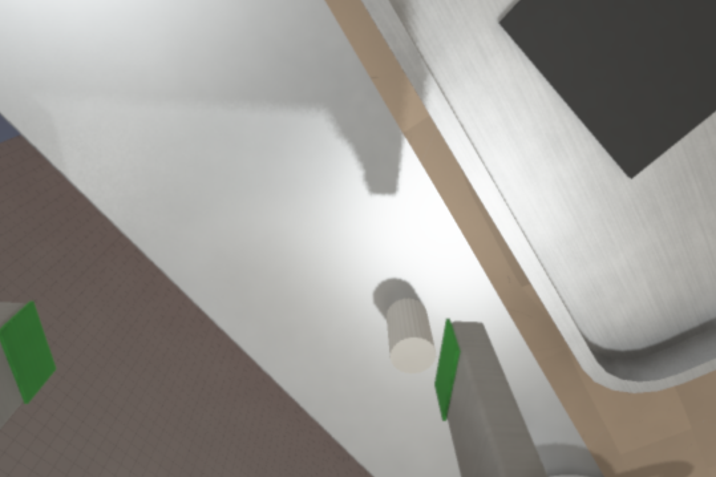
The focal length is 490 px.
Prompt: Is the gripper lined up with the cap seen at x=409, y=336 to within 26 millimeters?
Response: nope

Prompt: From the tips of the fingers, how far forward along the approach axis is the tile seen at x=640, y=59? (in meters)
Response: 0.067 meters

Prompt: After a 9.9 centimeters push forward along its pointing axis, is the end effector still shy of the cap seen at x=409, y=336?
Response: nope

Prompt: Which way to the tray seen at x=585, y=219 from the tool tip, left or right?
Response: right

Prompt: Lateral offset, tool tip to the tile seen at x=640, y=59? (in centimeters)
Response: right: 12.1 centimeters

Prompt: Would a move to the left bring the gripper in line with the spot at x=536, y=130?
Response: nope

